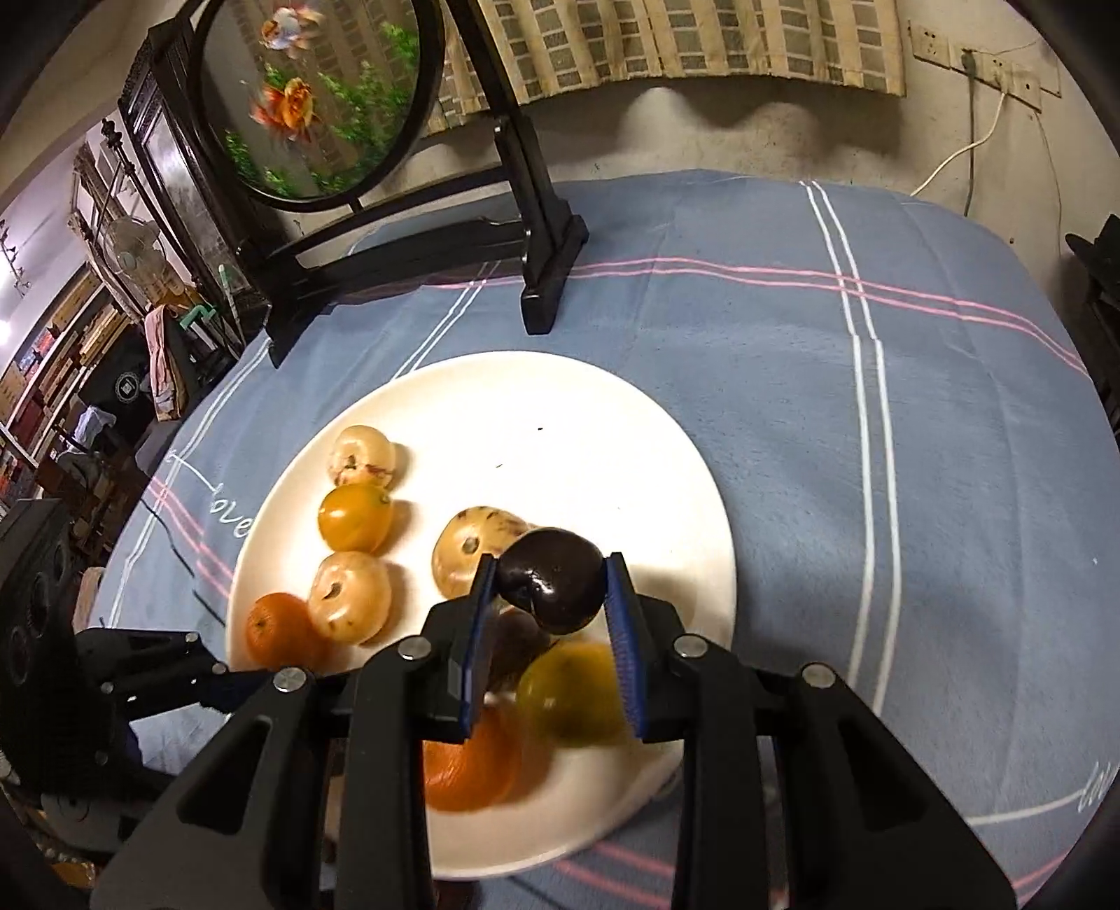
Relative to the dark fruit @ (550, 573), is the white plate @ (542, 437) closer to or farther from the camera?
farther
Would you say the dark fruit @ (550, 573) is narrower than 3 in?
yes
